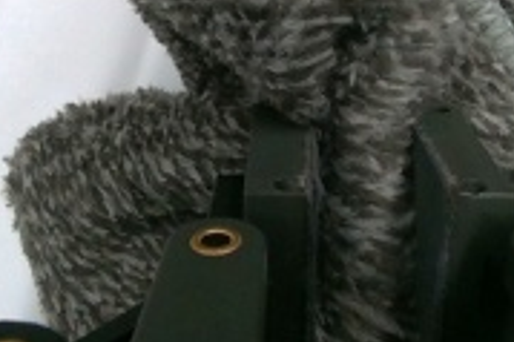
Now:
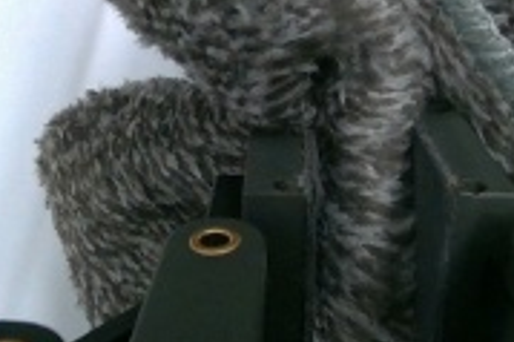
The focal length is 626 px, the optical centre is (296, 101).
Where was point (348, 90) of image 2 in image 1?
moved
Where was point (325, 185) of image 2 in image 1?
moved
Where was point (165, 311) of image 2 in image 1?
on the gripper
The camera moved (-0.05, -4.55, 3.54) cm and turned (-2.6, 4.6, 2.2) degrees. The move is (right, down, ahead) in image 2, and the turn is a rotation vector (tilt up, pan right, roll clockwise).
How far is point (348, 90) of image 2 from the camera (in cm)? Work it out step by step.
Same point in image 1: it moved, so can't triangulate
Depth by eye ≈ 9.3 cm
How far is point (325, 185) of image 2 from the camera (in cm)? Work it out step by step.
Same point in image 1: it moved, so can't triangulate
Depth by eye ≈ 9.6 cm
